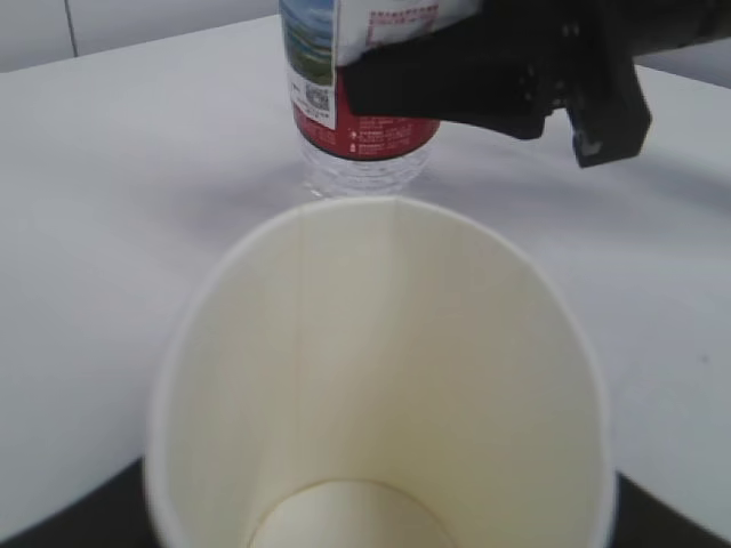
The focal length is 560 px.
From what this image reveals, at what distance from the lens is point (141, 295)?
7.91 inches

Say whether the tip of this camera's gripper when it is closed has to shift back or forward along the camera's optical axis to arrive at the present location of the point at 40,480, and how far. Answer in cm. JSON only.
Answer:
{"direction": "forward", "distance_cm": 2.0}

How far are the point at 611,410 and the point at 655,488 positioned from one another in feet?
0.089

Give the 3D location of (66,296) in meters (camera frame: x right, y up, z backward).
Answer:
(-0.103, -0.014, -0.196)

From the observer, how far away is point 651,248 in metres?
0.269

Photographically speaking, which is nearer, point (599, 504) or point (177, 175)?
point (599, 504)

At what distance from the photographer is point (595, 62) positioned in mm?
201

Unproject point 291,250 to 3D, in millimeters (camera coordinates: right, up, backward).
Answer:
(-14, 1, -109)

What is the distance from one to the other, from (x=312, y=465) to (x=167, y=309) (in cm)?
8.0

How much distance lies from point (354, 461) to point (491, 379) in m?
0.057

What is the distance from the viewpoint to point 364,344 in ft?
0.429

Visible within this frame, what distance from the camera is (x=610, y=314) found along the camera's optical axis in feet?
0.730

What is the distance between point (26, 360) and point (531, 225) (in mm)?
216

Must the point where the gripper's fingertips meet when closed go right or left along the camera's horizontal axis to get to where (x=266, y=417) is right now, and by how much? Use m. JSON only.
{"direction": "left", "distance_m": 0.024}

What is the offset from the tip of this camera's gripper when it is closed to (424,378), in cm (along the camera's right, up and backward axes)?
(1.2, 0.3, -1.1)

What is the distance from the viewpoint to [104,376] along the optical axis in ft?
0.555

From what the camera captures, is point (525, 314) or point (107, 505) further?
point (525, 314)

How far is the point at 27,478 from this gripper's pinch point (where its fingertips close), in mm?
91

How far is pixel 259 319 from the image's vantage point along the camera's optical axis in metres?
0.108

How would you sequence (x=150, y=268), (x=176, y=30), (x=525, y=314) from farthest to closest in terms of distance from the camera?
(x=176, y=30) → (x=150, y=268) → (x=525, y=314)

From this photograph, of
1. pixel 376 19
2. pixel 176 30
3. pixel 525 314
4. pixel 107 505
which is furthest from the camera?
pixel 176 30

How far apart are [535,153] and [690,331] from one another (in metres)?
0.162

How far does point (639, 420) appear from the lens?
0.584ft

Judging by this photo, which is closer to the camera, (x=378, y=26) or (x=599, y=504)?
(x=599, y=504)

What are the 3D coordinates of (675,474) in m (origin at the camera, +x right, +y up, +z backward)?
(0.089, -0.063, -0.163)

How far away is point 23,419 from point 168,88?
268 millimetres

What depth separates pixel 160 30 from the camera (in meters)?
0.479
